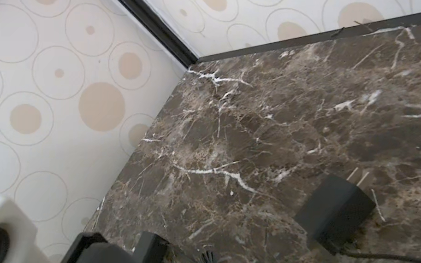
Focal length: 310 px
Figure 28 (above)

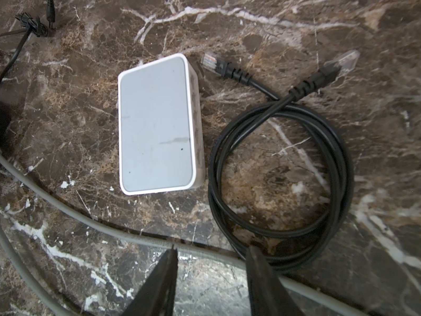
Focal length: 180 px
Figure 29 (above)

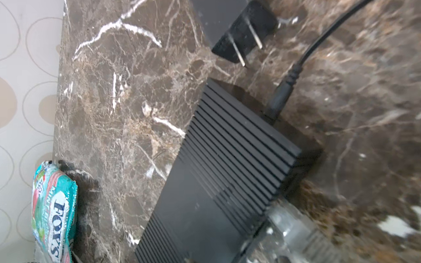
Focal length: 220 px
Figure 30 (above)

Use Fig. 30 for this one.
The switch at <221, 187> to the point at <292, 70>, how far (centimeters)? 6.9 cm
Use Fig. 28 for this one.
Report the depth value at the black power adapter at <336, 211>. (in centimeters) 23.9 cm
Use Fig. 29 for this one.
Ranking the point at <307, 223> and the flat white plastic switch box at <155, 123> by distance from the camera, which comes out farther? the flat white plastic switch box at <155, 123>
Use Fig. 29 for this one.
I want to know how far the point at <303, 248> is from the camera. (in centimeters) 12.3 cm
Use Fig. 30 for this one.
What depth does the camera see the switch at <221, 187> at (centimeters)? 11.5 cm
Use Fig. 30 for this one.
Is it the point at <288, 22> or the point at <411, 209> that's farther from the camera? the point at <288, 22>
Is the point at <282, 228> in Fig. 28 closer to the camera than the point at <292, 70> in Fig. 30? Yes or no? no
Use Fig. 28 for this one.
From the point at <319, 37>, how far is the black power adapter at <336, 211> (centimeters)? 28.7 cm
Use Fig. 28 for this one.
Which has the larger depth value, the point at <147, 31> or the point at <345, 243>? the point at <147, 31>
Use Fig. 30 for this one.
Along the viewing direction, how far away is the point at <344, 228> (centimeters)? 9.4 cm
